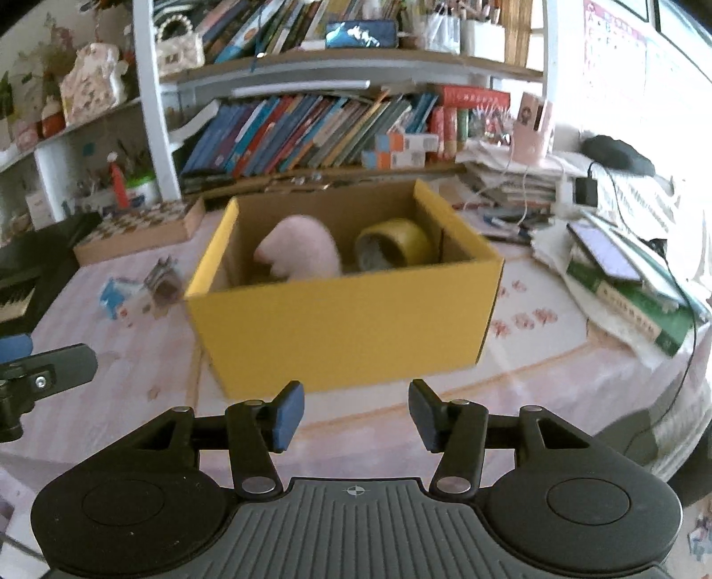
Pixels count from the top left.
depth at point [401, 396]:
0.284 m
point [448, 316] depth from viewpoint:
0.258 m
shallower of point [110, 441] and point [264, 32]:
point [110, 441]
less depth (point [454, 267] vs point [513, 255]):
point [454, 267]
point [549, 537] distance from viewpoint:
0.036 m
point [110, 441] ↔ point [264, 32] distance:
0.803 m
